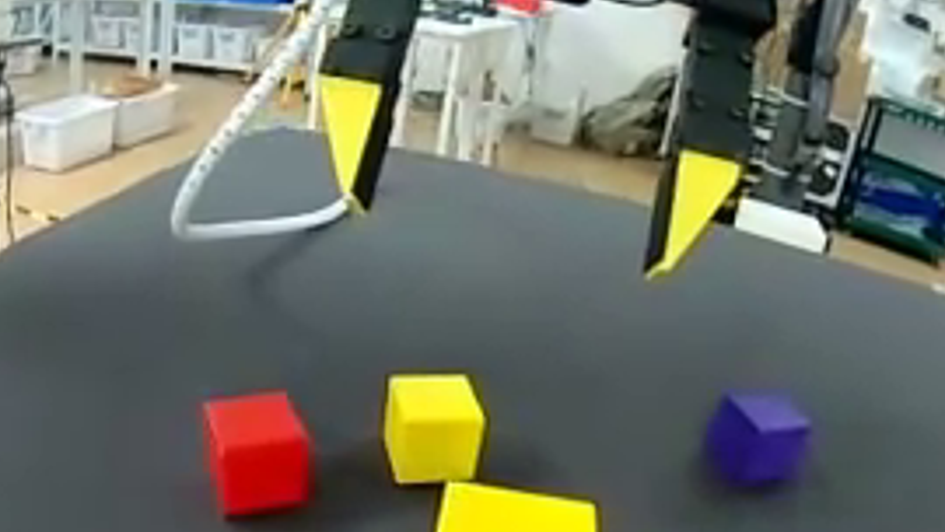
<question>How far back from the lens is the red cube located at (x=260, y=446)?
A: 23 centimetres B: 38 centimetres</question>
<answer>A</answer>
<question>need width of the yellow cube located at (x=432, y=428)
A: 2 centimetres B: 7 centimetres C: 13 centimetres D: 3 centimetres</question>
<answer>D</answer>
<question>Estimate the distance from the camera to the yellow cube located at (x=432, y=428).
A: 6 centimetres B: 12 centimetres C: 27 centimetres</question>
<answer>C</answer>
